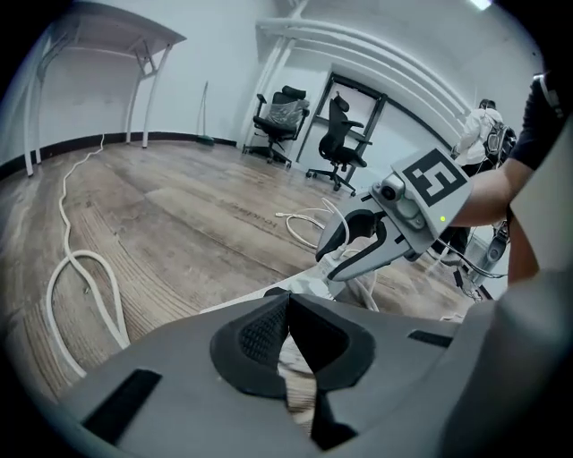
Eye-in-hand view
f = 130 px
Operator: quick q: the surface at (389, 147) under 0.79m from the cam? Answer yes or no.
Robot: no
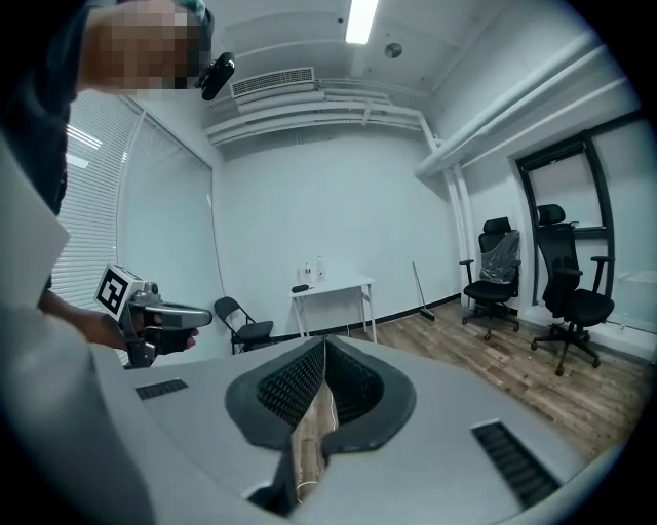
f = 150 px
Operator: quick q: the surface at (352, 284) under 2.8m from the cam? Answer yes or no.
Robot: yes
